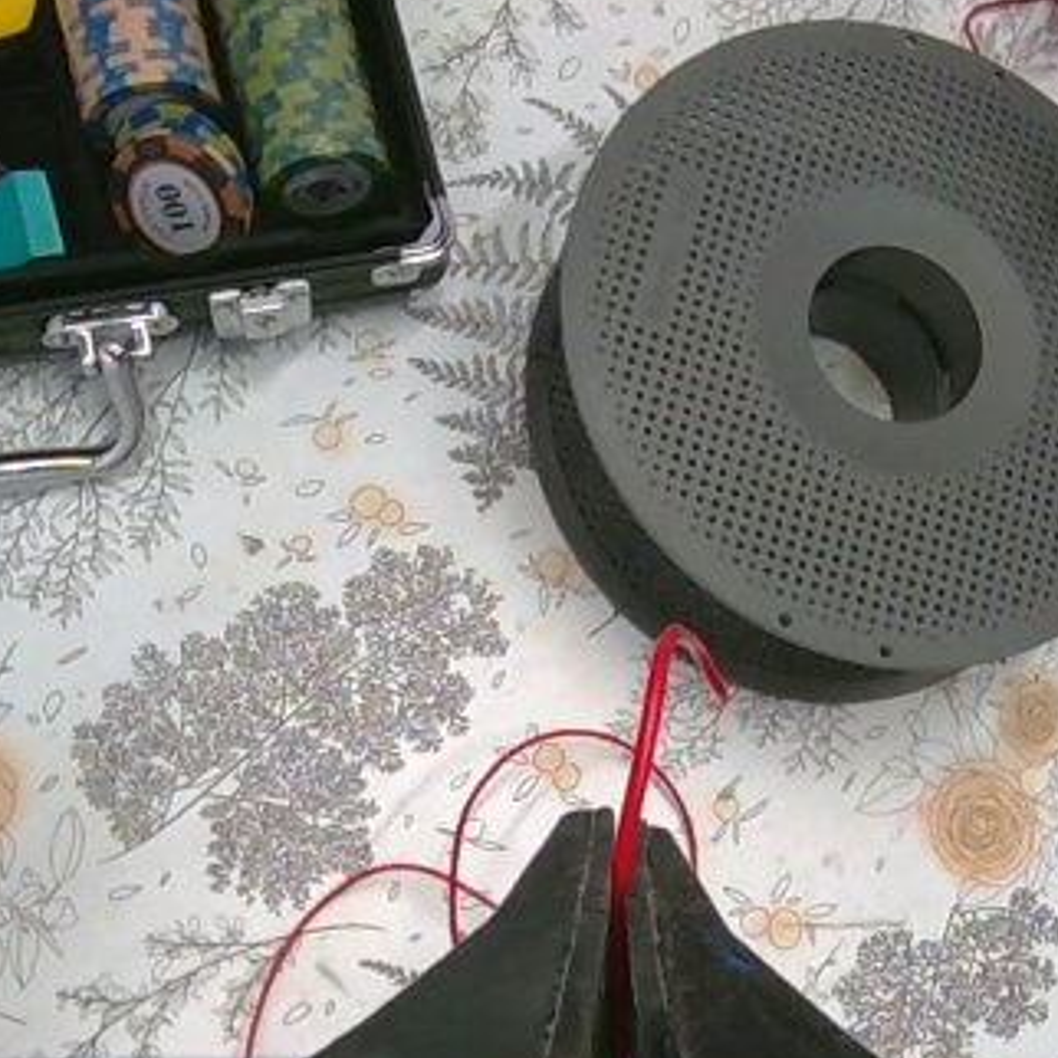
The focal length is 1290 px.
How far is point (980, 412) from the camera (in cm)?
37.6
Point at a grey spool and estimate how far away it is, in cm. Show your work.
Position in the image: (865, 188)
Opposite edges: (767, 683), (976, 57)
Span in the image = sqrt((976 - 767)**2 + (683 - 57)**2) = 660 px
Real span ~ 20.4 cm
Depth = focal length * real span / span in the image = 1290 * 20.4 / 660 = 39.9 cm
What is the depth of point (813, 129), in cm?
37.7
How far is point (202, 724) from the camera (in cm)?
37.4
